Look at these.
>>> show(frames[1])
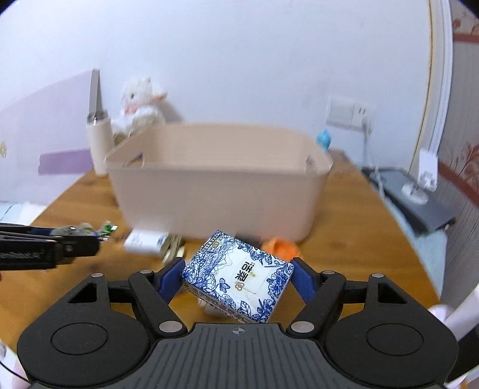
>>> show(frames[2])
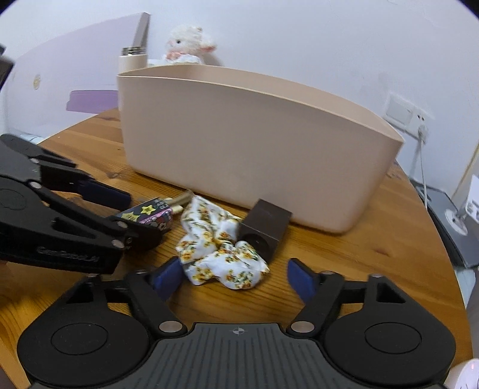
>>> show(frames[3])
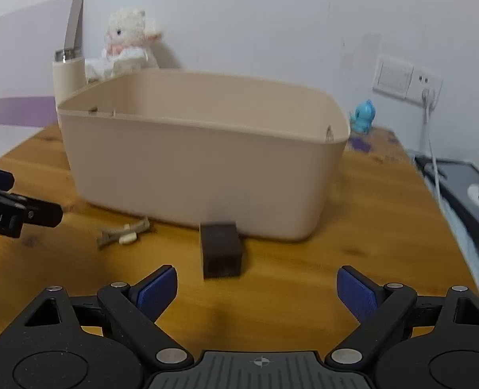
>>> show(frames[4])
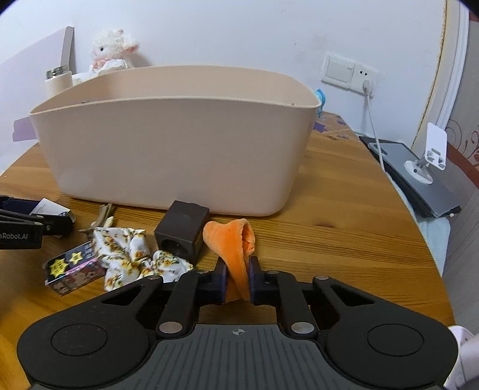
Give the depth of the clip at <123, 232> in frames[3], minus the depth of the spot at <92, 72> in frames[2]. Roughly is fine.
-30 cm
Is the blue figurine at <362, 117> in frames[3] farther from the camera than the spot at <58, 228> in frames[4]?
yes
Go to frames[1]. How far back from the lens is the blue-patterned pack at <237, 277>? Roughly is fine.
12 cm
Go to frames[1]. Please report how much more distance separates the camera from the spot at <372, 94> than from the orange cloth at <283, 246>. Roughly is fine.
30 cm
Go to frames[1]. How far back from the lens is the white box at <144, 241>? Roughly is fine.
28 cm
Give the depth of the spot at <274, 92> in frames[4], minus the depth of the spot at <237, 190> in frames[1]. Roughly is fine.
5 cm
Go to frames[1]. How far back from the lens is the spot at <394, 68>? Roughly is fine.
50 cm
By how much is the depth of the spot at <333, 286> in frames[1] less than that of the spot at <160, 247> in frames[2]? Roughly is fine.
9 cm
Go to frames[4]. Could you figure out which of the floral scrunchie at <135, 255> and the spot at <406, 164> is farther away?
the spot at <406, 164>
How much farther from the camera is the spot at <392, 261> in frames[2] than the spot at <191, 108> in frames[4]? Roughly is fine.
7 cm
